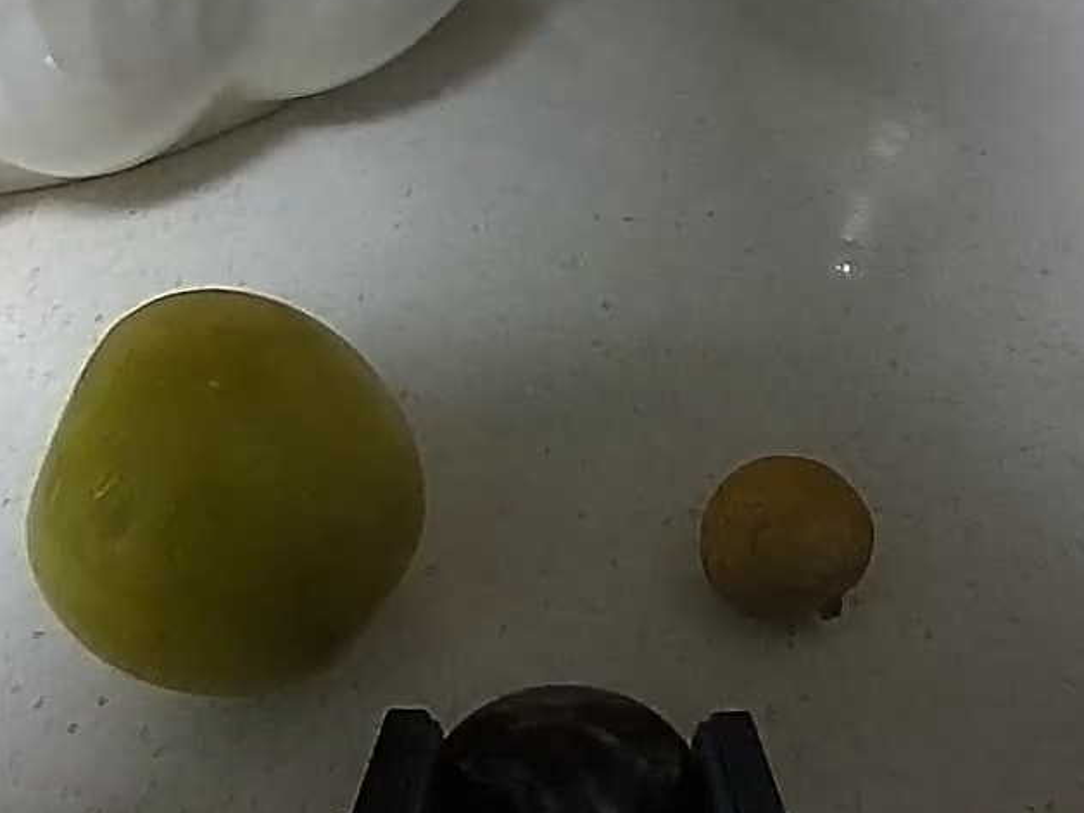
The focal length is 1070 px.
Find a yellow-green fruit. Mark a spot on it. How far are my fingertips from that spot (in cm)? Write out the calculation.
Where the fingertips would meet: at (564, 746), depth ≈ 13.1 cm
Yellow-green fruit: at (228, 503), depth ≈ 10.3 cm
Forward = object depth − fingertip depth = 10.3 − 13.1 = -2.8 cm
Right of the fingertips ≈ -3.4 cm
Down from the fingertips ≈ -3.1 cm
Straight-line distance = √(forward² + right² + down²) = √((-2.8)² + (-3.4)² + (-3.1)²) = 5.4 cm
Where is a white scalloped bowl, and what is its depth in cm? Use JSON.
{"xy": [83, 50], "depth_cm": 13.2}
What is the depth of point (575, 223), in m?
0.188
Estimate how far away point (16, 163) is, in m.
0.153
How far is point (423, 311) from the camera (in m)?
0.173
